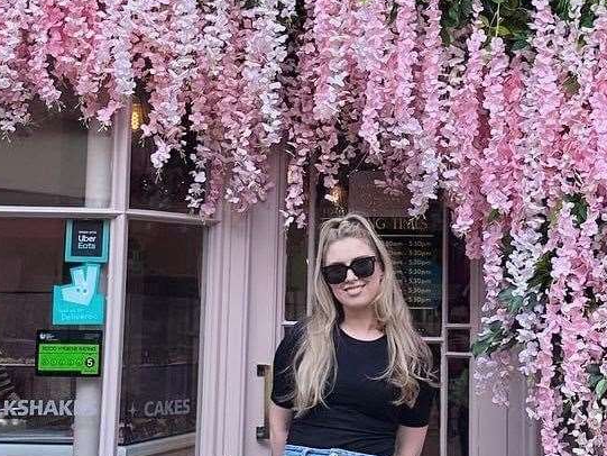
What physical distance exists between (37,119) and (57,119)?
0.07 meters

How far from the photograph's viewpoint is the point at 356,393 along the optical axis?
3630 mm

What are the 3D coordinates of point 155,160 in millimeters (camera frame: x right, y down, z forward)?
(-465, -215, 3995)

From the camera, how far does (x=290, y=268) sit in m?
4.47

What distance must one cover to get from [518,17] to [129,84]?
1234 millimetres

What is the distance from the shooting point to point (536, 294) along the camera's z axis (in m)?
3.66

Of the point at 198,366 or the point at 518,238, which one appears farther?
the point at 198,366

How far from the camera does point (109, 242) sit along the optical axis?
13.7 ft

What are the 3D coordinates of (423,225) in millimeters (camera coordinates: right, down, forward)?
(429, -11, 4485)

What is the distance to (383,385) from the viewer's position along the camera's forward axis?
143 inches

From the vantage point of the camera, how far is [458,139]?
12.5ft

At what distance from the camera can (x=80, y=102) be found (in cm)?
417

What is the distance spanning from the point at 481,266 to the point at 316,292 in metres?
0.77

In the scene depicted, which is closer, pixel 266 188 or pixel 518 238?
pixel 518 238

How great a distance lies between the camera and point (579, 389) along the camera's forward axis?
3.57 meters

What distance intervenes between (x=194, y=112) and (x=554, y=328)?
1.35 metres

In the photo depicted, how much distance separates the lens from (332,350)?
370 cm

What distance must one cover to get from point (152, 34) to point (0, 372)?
4.04 feet

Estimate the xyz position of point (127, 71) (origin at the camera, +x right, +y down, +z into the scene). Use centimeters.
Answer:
(-55, -49, 393)

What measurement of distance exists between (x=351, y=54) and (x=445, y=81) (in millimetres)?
306
